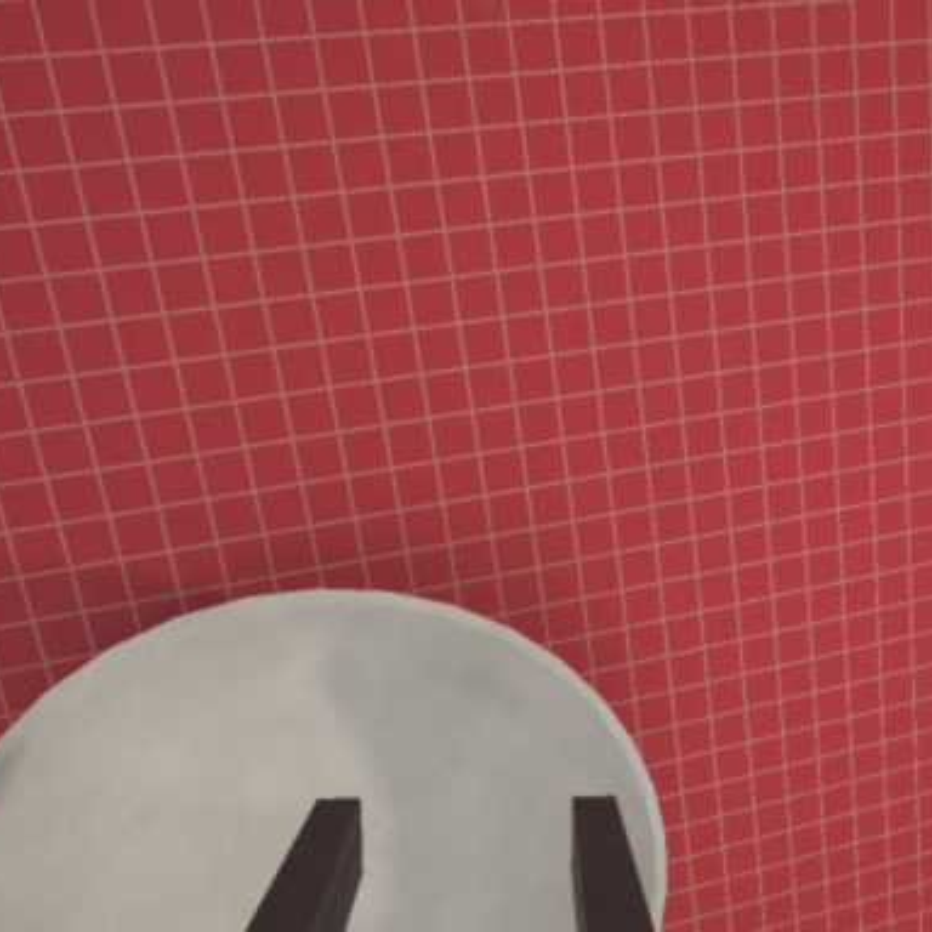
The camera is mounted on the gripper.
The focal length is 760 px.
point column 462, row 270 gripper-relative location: left by 6 mm, up by 112 mm, forward by 85 mm
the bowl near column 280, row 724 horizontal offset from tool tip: left by 60 mm
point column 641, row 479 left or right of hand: right
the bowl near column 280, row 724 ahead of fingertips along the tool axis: 76 mm
